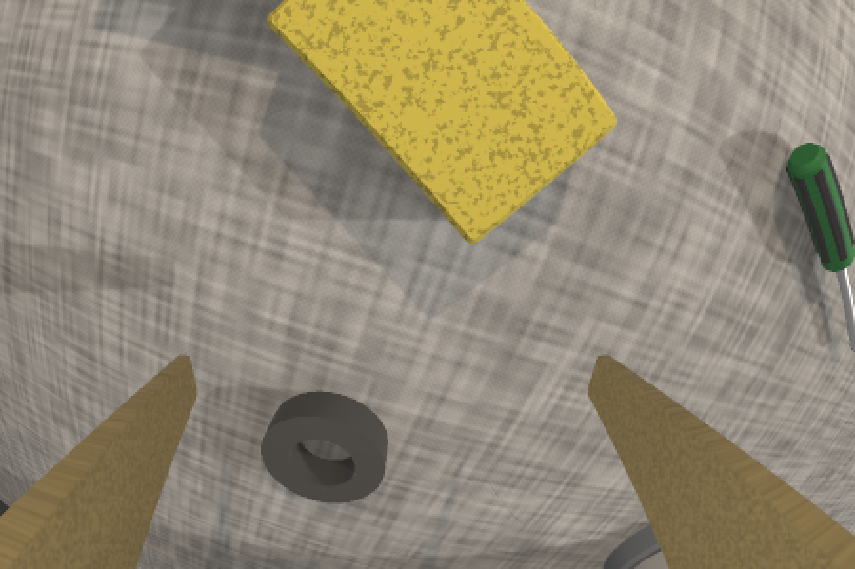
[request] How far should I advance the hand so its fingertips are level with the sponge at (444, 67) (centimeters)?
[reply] ~4.4cm.
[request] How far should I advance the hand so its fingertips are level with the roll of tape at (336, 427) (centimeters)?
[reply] ~6.0cm.
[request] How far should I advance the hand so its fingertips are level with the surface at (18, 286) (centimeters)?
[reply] ~10.5cm.
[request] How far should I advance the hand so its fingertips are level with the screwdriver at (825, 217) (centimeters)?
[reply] ~3.1cm.
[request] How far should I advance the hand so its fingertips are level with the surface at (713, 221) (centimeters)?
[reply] ~5.9cm.
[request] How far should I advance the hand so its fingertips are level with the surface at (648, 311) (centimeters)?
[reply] ~6.1cm.
